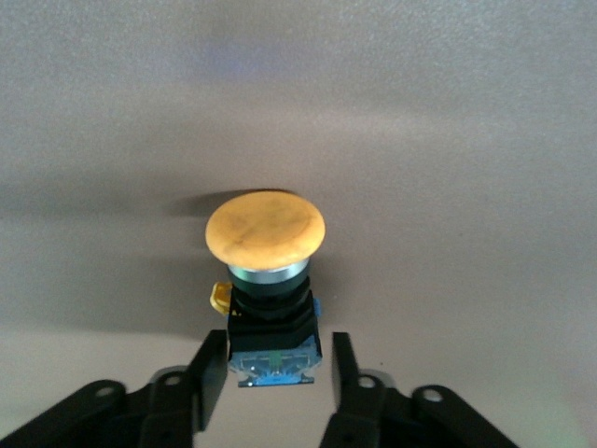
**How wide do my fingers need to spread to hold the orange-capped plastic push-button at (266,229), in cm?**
Edge to edge, the orange-capped plastic push-button at (266,229) spans 3.7 centimetres.

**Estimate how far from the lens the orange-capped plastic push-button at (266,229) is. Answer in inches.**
Measured from the camera, the orange-capped plastic push-button at (266,229) is 4.3 inches away.

